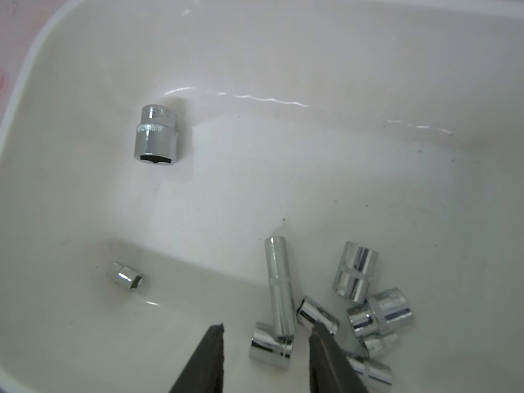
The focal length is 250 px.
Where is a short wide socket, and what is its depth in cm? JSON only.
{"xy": [271, 351], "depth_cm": 14.5}
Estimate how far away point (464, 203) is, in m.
0.136
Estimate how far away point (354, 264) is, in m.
0.137
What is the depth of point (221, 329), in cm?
9.1
